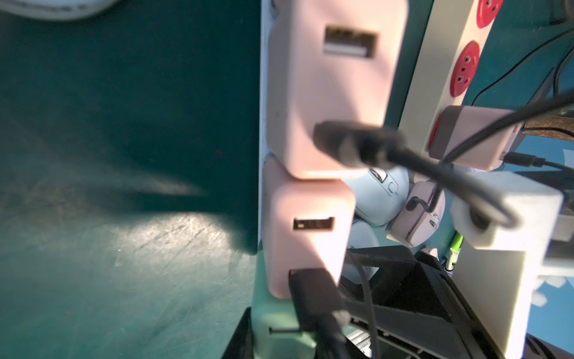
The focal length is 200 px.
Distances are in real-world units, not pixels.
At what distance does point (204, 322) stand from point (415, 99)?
24.5 centimetres

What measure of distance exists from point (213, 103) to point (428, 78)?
17.5 cm

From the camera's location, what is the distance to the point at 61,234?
0.286 feet

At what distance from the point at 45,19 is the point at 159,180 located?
0.060 m

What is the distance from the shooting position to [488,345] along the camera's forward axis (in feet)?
0.314

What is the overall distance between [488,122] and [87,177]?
24.1 centimetres

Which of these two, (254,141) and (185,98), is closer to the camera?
(185,98)

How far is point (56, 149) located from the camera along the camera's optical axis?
7.7 centimetres

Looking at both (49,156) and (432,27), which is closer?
(49,156)

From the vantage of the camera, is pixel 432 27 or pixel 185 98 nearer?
pixel 185 98

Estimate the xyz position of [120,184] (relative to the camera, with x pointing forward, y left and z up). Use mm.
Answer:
(92, 75, 4)

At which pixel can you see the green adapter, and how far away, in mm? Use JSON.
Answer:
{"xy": [273, 313], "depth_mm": 67}

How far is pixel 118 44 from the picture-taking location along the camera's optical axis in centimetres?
7.5

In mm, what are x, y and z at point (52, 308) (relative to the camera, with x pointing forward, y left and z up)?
(96, 111, -51)

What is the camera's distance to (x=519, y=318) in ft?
0.283

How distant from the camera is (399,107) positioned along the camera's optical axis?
182mm

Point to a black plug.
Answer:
(311, 295)

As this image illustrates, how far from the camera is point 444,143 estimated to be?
0.548 ft

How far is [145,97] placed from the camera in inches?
3.34
